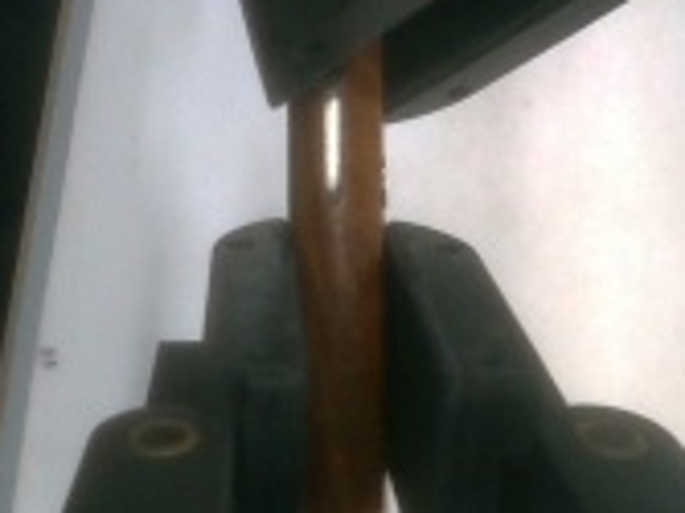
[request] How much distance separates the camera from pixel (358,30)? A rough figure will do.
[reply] 9 centimetres
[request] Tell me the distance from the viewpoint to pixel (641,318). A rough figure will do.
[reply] 19 centimetres
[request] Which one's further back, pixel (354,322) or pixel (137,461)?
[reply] pixel (354,322)
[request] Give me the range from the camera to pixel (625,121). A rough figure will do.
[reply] 20 centimetres
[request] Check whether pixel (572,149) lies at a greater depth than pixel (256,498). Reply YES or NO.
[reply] YES
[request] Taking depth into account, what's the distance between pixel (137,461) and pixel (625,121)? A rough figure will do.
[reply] 16 centimetres
